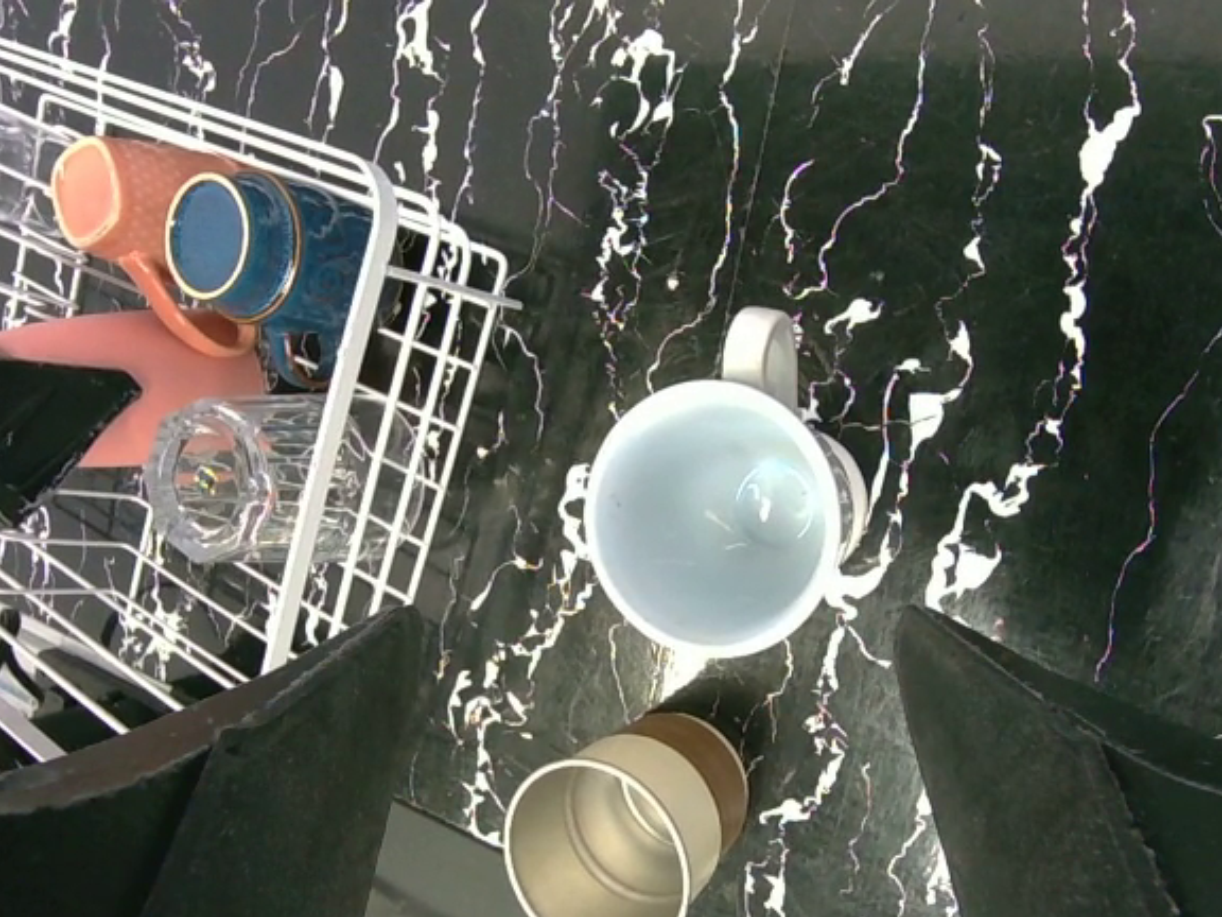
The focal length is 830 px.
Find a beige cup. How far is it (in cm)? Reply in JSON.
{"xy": [622, 828], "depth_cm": 37.0}
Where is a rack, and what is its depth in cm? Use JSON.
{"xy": [85, 584], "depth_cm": 54.2}
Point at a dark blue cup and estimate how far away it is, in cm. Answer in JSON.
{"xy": [268, 249], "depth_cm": 32.8}
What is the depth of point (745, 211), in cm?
34.4
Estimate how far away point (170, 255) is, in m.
0.338
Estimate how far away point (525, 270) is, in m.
0.391
